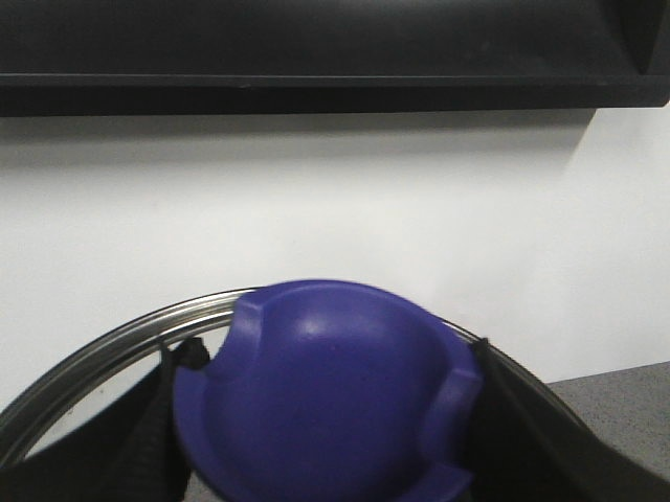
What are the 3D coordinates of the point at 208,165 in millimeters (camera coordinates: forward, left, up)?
(369, 91, 46)

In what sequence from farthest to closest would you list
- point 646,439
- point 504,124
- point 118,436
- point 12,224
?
point 646,439
point 504,124
point 12,224
point 118,436

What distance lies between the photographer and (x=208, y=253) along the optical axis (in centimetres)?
39.2

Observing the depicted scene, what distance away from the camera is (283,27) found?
31.4 centimetres

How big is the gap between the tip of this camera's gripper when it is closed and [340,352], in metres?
0.006

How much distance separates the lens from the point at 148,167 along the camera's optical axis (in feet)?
1.173

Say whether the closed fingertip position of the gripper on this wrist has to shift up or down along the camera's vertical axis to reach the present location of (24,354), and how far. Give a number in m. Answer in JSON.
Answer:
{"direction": "down", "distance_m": 0.057}

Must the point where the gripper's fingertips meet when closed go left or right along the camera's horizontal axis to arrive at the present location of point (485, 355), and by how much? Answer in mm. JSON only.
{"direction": "right", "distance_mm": 31}

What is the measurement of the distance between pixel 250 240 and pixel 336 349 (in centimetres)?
29.2

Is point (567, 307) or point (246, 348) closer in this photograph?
point (246, 348)

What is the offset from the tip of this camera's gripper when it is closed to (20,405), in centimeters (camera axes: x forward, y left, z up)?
(2.0, 8.2, -1.3)

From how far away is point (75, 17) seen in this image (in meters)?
0.286

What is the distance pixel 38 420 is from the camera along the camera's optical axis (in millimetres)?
136

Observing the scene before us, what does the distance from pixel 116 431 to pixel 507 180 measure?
0.419 m

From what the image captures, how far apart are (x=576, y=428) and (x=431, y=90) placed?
0.278m

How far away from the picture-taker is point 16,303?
365mm

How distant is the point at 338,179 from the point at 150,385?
323mm

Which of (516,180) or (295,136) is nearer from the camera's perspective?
(295,136)

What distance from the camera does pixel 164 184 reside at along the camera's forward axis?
365 mm

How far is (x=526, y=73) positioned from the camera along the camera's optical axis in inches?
13.69

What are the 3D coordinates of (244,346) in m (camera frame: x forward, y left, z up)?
(0.106, 0.019, -0.024)

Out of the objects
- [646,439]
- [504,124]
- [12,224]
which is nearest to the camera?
[12,224]

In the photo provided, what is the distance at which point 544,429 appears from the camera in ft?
0.262

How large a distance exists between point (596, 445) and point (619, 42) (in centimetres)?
37.8

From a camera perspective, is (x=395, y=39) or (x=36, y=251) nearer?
(x=395, y=39)

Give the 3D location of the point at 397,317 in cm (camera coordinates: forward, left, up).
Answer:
(11.8, -1.4, -2.0)

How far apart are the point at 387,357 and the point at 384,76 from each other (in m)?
0.240
